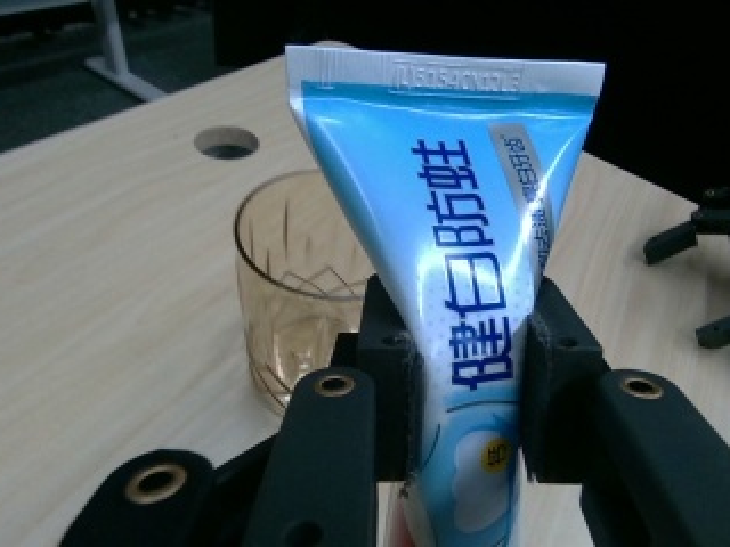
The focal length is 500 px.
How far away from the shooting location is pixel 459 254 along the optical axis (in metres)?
0.084

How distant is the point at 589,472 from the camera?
74mm

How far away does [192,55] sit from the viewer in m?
1.924

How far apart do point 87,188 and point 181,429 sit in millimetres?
199

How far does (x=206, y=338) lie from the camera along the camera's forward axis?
27.8 centimetres

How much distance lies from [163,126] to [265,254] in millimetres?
247

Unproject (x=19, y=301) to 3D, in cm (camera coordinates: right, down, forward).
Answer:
(-18.3, 1.5, 27.9)

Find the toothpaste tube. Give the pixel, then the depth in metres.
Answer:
(448, 254), 0.084 metres

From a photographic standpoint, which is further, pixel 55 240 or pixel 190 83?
pixel 190 83

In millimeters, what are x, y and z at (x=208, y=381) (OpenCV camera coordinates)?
(-79, 55, 260)

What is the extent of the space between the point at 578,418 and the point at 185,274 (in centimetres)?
27.3

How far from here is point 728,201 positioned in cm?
35.0

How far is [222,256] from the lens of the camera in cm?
32.3

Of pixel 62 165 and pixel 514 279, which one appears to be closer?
pixel 514 279

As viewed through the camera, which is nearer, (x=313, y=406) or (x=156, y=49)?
(x=313, y=406)

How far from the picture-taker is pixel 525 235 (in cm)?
8.6

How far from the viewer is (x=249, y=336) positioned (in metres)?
0.222

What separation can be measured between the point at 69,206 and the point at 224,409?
0.186m
